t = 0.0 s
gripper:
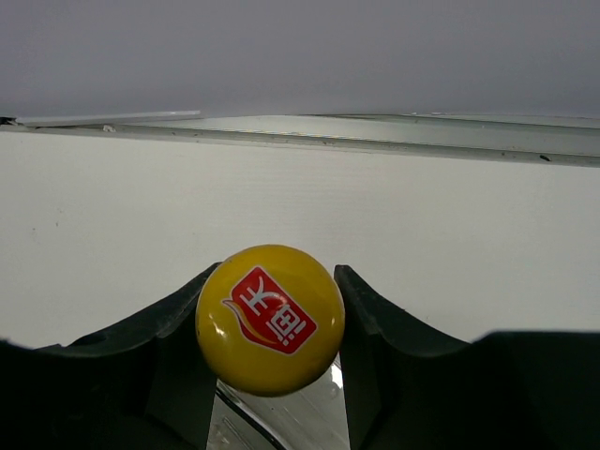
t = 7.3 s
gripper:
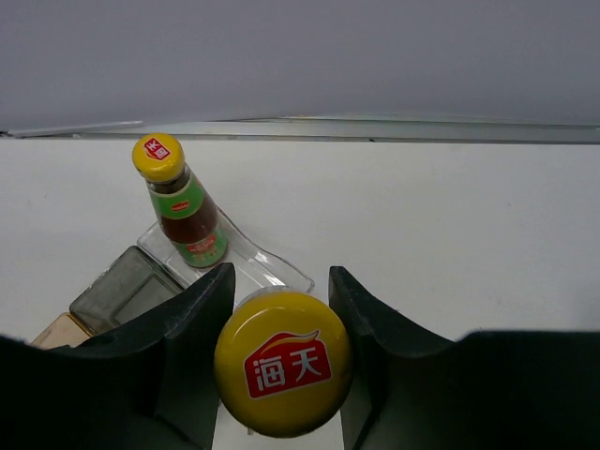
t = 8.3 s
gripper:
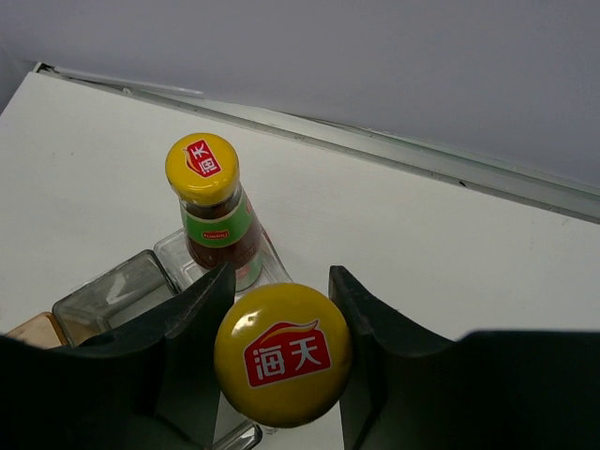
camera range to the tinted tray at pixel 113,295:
30 centimeters
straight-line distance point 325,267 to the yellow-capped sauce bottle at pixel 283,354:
27 centimeters
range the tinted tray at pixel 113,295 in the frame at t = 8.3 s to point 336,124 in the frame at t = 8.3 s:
29 centimeters
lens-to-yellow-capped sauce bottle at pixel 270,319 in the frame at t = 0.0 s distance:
9 centimeters
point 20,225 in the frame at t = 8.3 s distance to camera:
34 centimeters
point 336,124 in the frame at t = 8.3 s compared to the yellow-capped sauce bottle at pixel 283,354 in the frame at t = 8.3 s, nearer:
The yellow-capped sauce bottle at pixel 283,354 in the frame at t = 8.3 s
